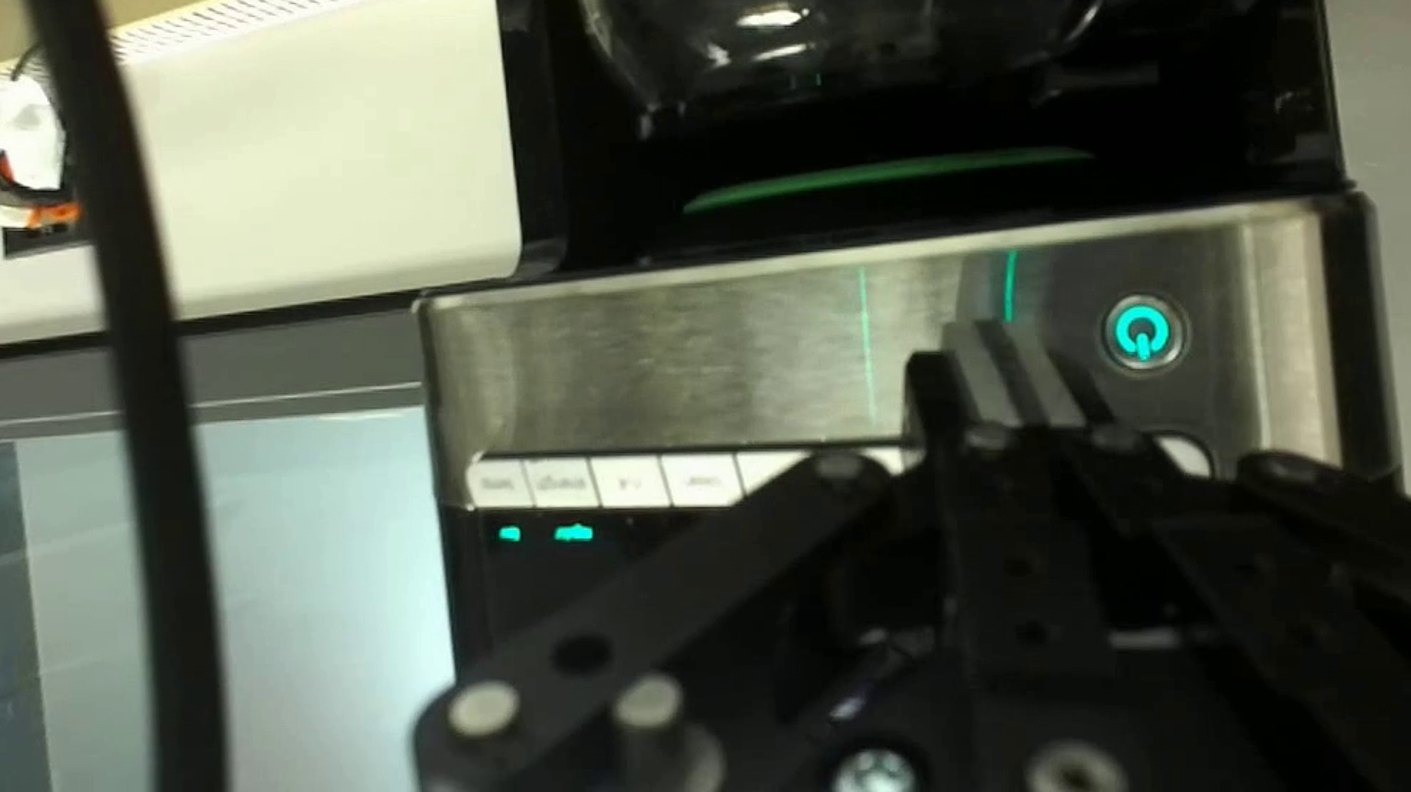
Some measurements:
If a grasp were aimed at the exact centre of this view, on which side of the gripper would the glowing power button @ (1142, 335) be, left or right?
right
To centre the glowing power button @ (1142, 335), which direction would be counterproductive to pan, left or right?
left
